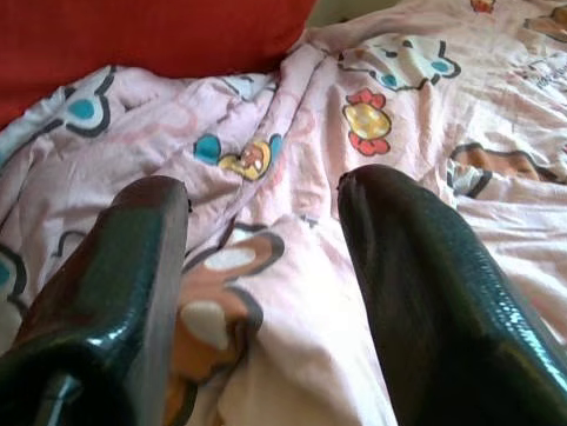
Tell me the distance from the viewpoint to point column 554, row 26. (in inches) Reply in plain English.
Point column 554, row 26 has a depth from the camera of 34.7 inches.
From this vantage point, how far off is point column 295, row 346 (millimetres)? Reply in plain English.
Along the camera's viewing axis, point column 295, row 346 is 286 millimetres out.
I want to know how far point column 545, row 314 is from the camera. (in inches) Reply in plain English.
Along the camera's viewing axis, point column 545, row 314 is 16.6 inches out.
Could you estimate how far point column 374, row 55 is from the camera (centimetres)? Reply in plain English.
The range from the camera to point column 374, row 55 is 76.0 centimetres.
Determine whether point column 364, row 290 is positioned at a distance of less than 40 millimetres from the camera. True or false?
False.
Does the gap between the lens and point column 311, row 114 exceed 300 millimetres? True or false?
True.
